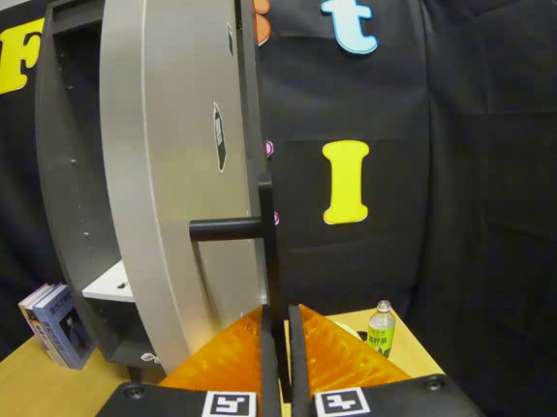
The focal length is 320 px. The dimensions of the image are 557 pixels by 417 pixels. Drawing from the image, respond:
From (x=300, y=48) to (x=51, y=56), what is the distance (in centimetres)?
76.1

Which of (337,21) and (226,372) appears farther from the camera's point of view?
(337,21)

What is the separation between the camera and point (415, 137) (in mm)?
1015

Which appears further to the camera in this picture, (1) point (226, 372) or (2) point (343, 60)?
(2) point (343, 60)

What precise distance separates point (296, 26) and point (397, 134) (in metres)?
0.54

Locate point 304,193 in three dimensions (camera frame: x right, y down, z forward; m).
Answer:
(0.085, -0.057, 1.028)

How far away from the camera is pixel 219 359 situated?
0.317 feet

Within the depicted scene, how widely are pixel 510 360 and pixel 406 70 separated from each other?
3.860ft

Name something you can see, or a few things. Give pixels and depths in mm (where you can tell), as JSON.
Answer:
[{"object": "white shelf", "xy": [110, 284], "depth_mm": 499}, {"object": "green label", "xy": [378, 336], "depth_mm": 615}, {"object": "shoe cabinet", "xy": [70, 142], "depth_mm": 472}, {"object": "light wooden table", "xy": [34, 399]}, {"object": "black bar handle", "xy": [266, 232]}]

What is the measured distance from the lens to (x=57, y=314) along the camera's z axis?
569 millimetres

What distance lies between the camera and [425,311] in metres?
1.15

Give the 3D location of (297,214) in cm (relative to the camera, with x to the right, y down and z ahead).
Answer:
(6.4, 2.3, 104.5)

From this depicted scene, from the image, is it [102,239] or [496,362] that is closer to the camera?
[102,239]

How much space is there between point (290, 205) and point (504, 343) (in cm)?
89.0

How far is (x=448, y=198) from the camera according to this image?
1005 millimetres

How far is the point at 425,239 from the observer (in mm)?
1127

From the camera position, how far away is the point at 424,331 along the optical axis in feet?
3.78

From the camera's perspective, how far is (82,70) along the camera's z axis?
48.2 cm
